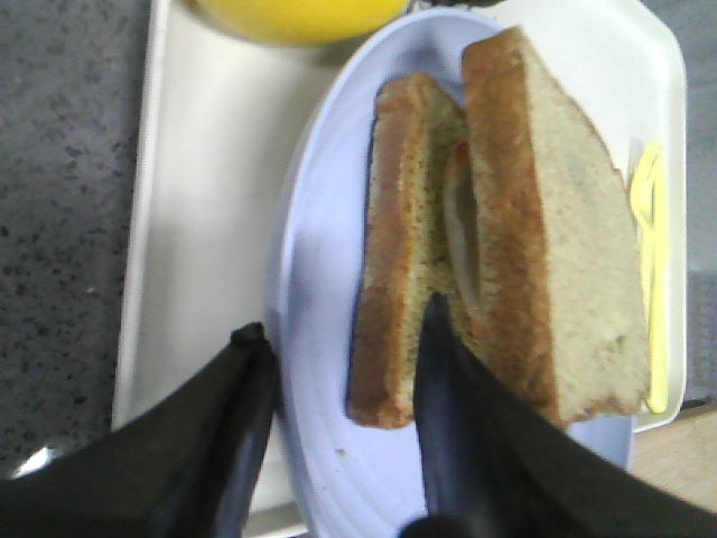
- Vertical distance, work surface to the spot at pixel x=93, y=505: 99 millimetres
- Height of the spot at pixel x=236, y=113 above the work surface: 0 millimetres
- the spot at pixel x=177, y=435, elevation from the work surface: 89 millimetres
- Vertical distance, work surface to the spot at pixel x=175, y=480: 98 millimetres
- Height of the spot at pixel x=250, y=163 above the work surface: 0 millimetres
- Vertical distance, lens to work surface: 164 millimetres
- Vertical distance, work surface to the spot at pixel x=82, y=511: 100 millimetres
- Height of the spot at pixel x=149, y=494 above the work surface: 100 millimetres
